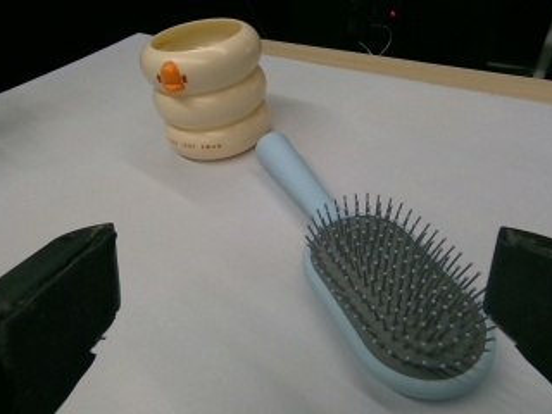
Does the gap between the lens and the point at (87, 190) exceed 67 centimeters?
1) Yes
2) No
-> 2
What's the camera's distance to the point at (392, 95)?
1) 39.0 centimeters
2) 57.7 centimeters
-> 1
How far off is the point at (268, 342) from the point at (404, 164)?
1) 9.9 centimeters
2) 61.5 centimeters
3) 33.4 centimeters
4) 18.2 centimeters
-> 4
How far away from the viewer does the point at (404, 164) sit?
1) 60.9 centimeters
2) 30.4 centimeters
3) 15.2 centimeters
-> 2
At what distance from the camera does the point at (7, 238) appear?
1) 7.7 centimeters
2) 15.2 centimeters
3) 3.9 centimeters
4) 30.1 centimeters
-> 4
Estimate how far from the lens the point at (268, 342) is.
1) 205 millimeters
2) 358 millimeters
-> 1
